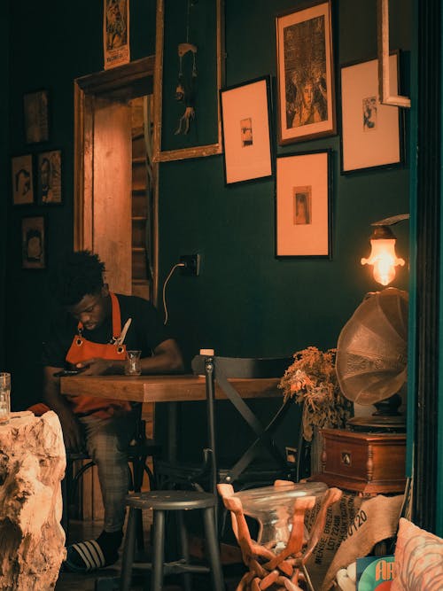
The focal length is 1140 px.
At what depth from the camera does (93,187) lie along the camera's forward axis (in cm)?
717

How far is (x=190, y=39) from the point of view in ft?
20.1

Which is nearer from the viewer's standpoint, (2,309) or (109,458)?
(109,458)

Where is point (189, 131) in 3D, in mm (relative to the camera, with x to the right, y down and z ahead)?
(-174, -884, 6156)

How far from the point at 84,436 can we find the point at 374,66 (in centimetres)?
235

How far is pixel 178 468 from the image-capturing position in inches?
201

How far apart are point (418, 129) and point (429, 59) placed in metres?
0.24

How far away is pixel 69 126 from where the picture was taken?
736cm

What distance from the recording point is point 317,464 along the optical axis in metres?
4.72

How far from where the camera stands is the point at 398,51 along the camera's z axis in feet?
15.3

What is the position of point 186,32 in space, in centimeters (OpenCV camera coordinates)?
(-19, -142, 616)

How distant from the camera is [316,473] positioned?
470 cm

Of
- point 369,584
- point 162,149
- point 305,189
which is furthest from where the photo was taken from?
point 162,149

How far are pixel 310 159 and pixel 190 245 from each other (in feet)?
3.68

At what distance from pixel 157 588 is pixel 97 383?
1096 millimetres

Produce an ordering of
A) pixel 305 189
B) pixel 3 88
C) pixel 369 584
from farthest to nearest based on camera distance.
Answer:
1. pixel 3 88
2. pixel 305 189
3. pixel 369 584

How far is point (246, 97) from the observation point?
5.68 meters

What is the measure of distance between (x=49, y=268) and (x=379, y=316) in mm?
3627

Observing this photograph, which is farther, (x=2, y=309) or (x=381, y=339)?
(x=2, y=309)

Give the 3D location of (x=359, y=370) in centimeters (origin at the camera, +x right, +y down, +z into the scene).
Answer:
(54, 29, 445)

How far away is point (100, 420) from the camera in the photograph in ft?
18.8

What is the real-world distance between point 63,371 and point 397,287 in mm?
1804

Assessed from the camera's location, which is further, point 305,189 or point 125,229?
point 125,229
